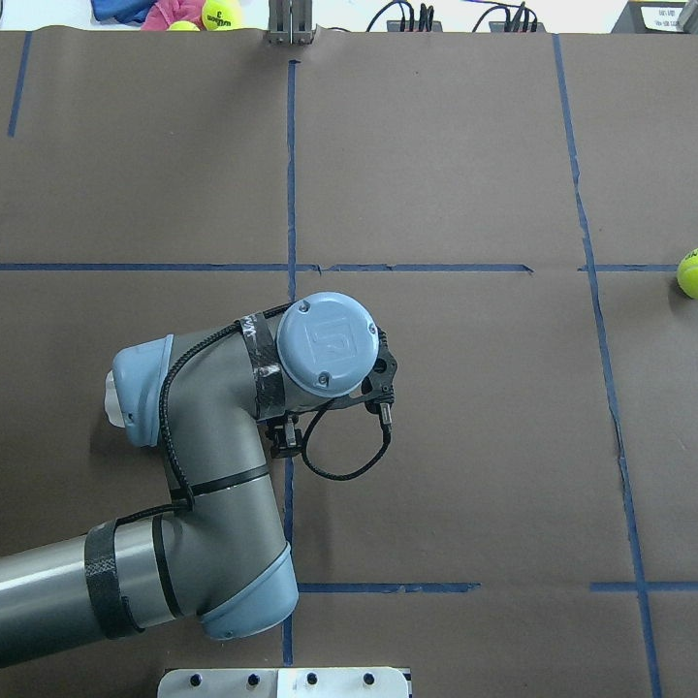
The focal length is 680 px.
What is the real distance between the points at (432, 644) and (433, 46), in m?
0.838
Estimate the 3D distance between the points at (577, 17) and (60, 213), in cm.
94.6
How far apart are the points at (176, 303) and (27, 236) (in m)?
0.226
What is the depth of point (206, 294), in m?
0.886
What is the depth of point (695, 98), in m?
0.996
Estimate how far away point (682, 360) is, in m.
0.854
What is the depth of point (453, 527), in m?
0.785
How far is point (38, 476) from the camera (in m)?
0.796
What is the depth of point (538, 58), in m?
1.025
